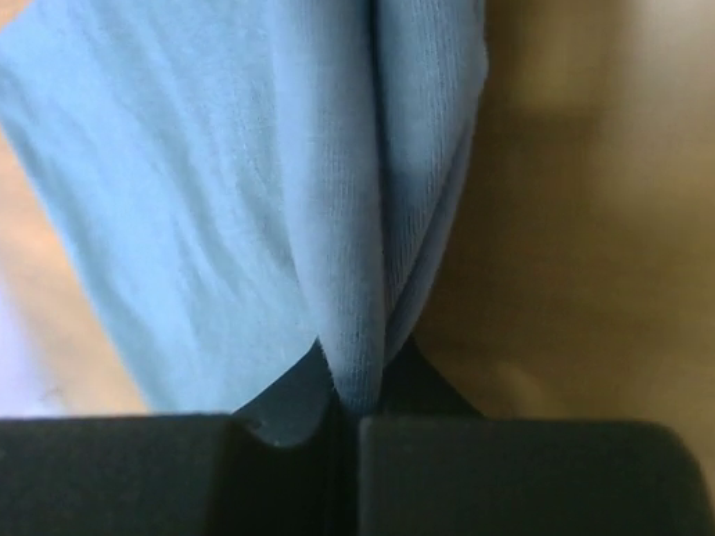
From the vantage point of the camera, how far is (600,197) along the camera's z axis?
10.8 centimetres

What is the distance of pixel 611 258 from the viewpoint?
0.366ft

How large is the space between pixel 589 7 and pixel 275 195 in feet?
0.331

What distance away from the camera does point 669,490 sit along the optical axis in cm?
3.1

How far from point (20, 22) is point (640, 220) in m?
0.254

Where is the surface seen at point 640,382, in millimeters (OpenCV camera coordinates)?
(64, 26, 119)

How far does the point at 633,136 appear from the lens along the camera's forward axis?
0.322 feet

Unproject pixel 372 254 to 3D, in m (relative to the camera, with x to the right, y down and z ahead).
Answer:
(0.003, -0.002, 0.095)

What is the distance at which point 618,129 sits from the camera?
99 millimetres

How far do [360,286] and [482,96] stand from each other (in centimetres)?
5.2

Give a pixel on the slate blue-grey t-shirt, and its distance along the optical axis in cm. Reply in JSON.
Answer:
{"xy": [251, 161], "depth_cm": 16.6}

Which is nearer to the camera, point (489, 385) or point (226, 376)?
point (489, 385)

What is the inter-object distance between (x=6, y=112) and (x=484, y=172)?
0.261 meters

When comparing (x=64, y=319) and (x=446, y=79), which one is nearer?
(x=446, y=79)

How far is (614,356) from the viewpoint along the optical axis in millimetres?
121

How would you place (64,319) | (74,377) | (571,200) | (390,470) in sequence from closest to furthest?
1. (390,470)
2. (571,200)
3. (64,319)
4. (74,377)

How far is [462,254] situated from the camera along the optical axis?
0.138 metres

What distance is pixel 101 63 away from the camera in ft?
0.662
